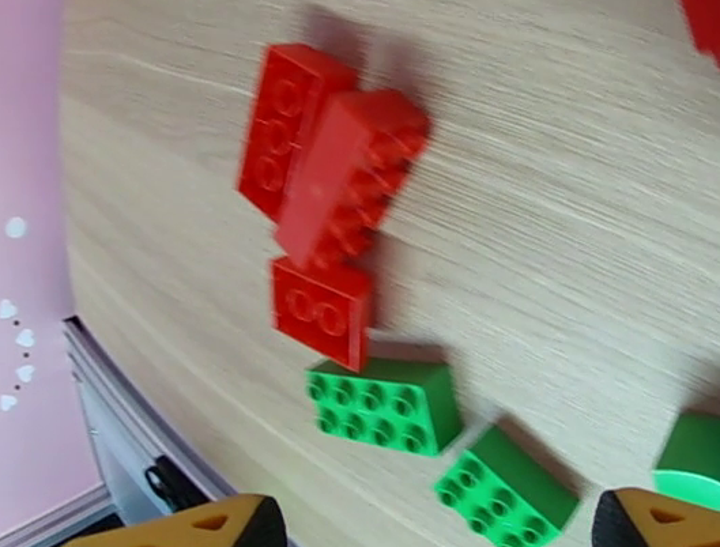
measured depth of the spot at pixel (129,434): 52.6 centimeters
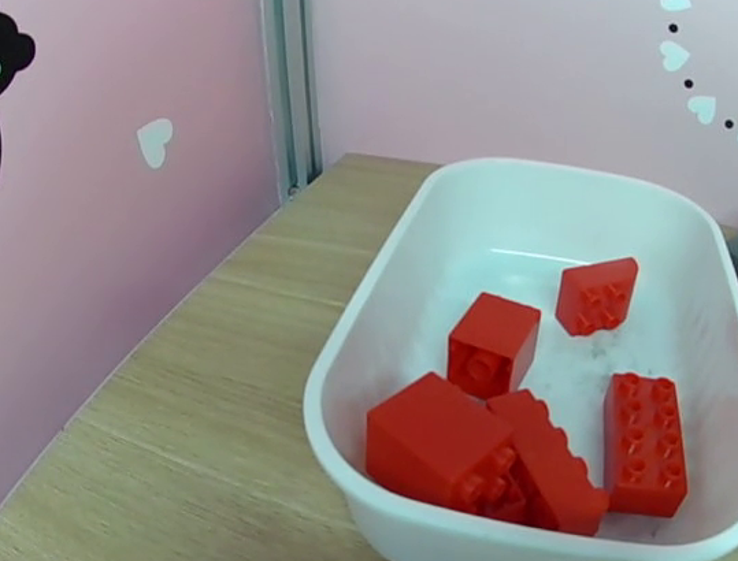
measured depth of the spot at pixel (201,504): 22.5 centimeters
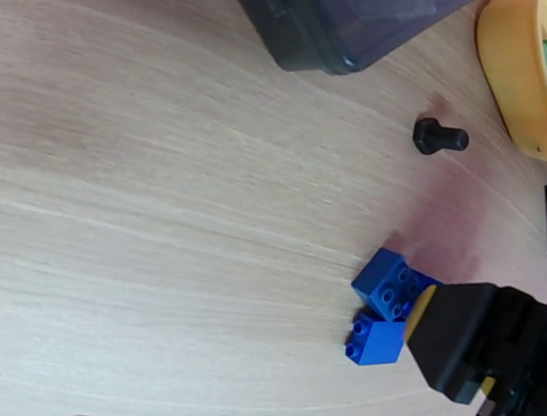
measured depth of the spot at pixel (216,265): 20.0 centimeters
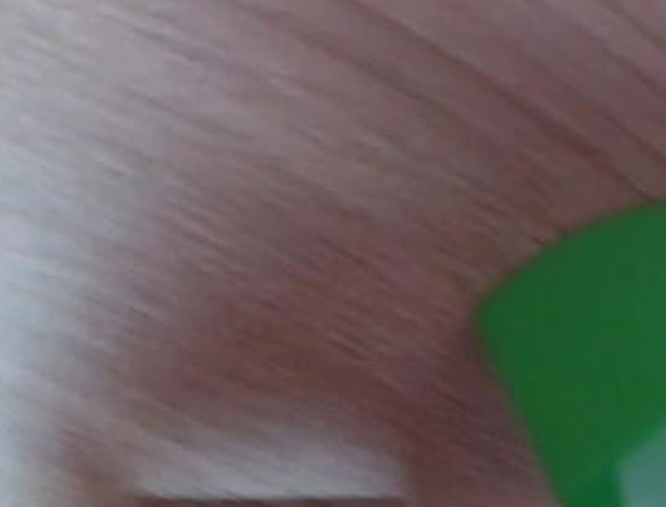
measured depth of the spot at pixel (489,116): 7.3 centimeters
